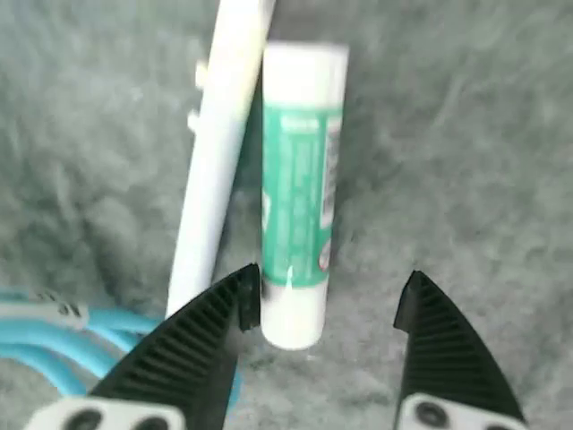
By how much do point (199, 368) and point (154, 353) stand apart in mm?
11

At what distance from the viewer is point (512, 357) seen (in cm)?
14.1

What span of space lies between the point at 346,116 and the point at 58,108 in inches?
3.26

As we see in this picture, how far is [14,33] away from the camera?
110mm

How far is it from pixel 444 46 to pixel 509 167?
0.131 ft

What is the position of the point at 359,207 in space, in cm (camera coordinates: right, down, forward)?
(2.0, -0.2, 12.4)

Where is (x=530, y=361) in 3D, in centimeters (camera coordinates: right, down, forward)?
(8.2, 5.1, 14.1)

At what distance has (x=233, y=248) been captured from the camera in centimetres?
13.2

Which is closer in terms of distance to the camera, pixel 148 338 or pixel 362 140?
pixel 148 338

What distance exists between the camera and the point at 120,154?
0.122m

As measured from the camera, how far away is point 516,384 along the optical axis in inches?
5.73

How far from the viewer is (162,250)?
0.133 meters

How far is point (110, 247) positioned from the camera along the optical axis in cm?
13.3

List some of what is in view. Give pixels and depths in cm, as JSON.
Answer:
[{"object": "green-and-white glue stick", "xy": [300, 198], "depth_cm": 10.8}]

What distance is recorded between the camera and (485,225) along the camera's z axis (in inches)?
4.88

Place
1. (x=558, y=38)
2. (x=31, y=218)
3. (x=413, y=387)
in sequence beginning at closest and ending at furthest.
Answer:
(x=413, y=387)
(x=558, y=38)
(x=31, y=218)

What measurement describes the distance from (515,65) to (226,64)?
0.076 meters

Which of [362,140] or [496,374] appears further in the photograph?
[362,140]
